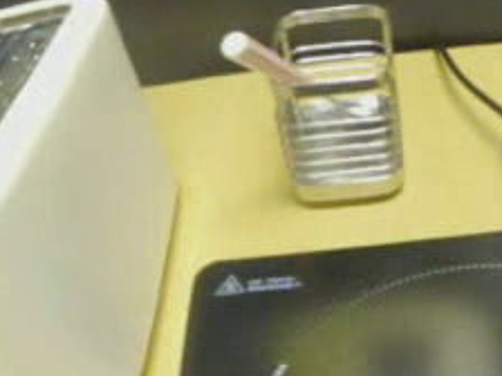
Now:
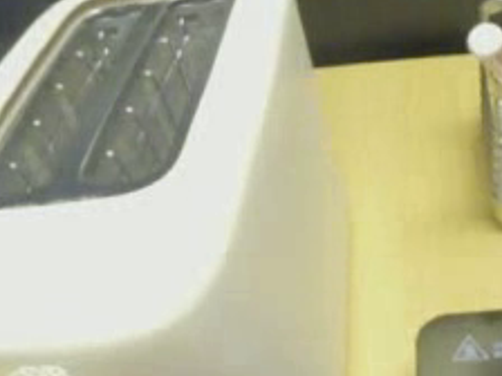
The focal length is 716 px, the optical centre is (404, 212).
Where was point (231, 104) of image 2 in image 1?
[38, 98]
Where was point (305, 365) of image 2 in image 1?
[100, 295]
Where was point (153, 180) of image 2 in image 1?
out of view
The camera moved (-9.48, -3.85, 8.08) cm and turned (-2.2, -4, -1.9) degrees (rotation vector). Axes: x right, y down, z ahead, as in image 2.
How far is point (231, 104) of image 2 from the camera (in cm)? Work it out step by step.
In image 1: (38, 98)
Lens distortion: too large to triangulate
Depth by eye ≈ 24.5 cm
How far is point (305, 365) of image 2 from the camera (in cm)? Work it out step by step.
In image 1: (100, 295)
Lens distortion: too large to triangulate
Depth by eye ≈ 27.5 cm
